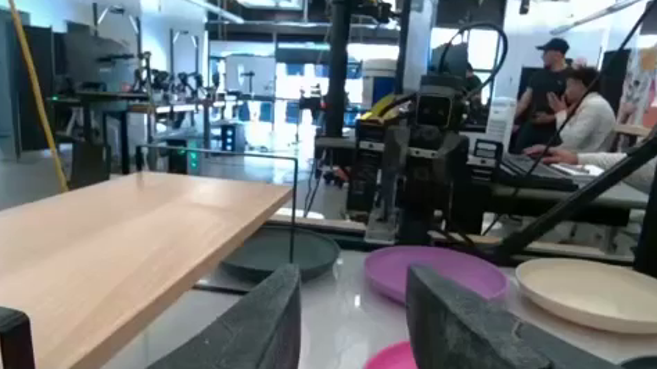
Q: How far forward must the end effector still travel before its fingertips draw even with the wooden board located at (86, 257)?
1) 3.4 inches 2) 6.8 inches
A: 2)
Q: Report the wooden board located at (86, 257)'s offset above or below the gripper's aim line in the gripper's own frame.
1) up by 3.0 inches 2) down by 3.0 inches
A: 2)
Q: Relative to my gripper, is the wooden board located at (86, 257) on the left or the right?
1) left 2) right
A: 1)
